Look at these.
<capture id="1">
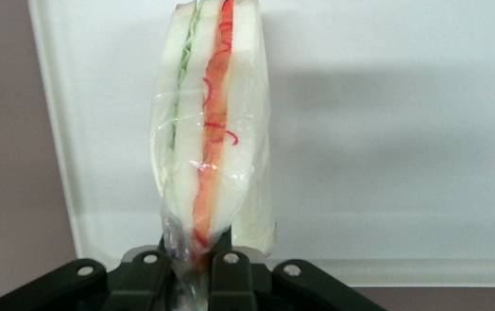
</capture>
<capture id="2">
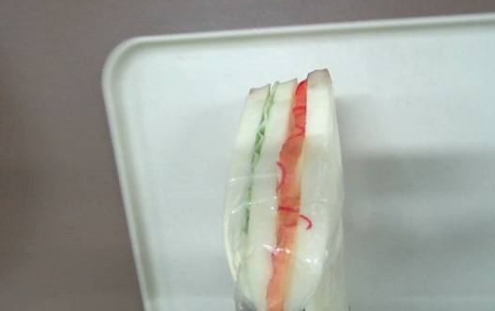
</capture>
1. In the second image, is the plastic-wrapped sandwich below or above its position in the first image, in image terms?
below
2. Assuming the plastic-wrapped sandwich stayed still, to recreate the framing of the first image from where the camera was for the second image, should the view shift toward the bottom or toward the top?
toward the bottom
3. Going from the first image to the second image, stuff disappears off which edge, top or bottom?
bottom
